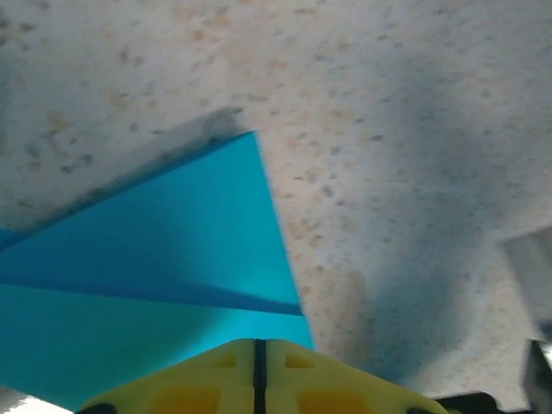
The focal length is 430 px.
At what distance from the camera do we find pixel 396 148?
153 millimetres

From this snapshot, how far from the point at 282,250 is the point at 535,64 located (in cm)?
17.5

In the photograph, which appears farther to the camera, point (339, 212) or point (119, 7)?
point (339, 212)

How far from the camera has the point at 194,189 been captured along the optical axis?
102 mm

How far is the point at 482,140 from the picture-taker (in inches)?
7.60

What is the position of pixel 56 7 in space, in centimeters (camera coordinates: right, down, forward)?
(-4.2, -3.8, 7.8)

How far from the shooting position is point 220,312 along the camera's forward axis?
4.45 inches

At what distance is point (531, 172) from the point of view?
23.5 centimetres

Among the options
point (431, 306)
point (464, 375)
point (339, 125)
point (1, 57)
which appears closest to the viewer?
point (1, 57)

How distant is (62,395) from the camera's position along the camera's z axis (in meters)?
0.091

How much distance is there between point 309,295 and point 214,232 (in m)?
0.046

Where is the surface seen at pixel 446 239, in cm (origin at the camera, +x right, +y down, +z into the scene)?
(7.4, 1.4, 18.9)

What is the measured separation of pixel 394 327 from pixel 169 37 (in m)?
0.139

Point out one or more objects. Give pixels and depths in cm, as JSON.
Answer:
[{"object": "paper plane", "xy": [147, 259], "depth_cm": 9.7}]

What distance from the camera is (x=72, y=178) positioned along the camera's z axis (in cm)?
8.5

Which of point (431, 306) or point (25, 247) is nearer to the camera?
point (25, 247)

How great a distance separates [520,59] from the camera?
7.99 inches

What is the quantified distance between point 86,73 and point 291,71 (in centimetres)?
5.5
